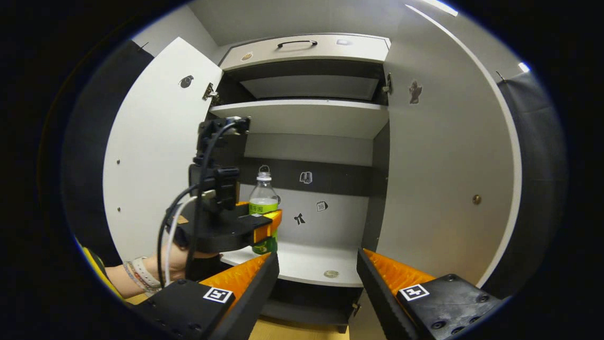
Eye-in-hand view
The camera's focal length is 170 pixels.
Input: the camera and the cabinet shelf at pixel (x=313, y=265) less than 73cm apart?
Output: Yes
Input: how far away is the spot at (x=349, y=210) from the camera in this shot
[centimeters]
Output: 56.4cm
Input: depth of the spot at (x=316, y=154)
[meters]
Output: 0.601m
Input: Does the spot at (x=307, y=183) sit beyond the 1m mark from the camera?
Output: No
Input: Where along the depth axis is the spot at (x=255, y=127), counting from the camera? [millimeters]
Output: 574mm
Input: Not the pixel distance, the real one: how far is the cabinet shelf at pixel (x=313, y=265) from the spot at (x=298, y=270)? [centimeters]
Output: 5.2cm
